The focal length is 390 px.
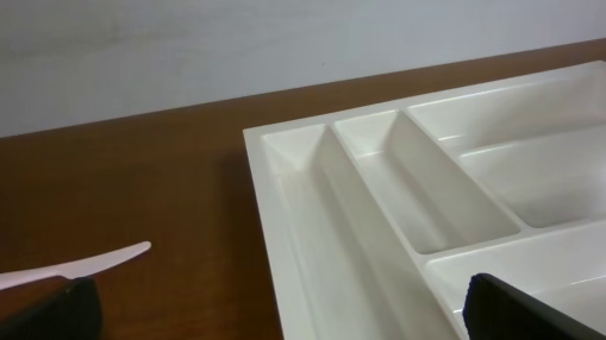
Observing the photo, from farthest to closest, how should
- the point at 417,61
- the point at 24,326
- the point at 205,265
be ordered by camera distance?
the point at 417,61 > the point at 205,265 > the point at 24,326

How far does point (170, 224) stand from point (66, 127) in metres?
0.345

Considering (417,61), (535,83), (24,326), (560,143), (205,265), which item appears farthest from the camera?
(417,61)

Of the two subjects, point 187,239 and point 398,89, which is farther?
point 398,89

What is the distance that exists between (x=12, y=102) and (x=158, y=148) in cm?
26.8

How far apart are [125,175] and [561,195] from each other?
1.513 ft

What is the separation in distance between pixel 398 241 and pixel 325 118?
0.634 feet

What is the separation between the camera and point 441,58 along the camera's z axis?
2.094ft

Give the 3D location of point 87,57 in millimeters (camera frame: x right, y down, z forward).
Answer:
(-318, -166, 549)

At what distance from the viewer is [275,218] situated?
0.298 metres

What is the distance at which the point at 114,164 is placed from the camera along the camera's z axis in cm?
48.3

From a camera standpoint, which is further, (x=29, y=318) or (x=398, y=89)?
(x=398, y=89)

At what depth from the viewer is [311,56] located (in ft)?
1.972

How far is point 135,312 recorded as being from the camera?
0.298 meters

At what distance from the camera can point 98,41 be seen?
53.8 centimetres

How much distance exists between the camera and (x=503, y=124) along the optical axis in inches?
18.04

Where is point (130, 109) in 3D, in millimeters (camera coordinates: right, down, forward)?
(-275, -96, 601)

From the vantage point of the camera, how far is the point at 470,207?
31.5 cm

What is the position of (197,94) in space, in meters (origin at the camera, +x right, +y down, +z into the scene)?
(-0.169, -0.120, 0.605)

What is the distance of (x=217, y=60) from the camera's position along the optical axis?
0.581 m

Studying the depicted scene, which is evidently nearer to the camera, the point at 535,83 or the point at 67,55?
the point at 535,83

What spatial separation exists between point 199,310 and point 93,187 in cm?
24.4

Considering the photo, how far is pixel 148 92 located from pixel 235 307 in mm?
419
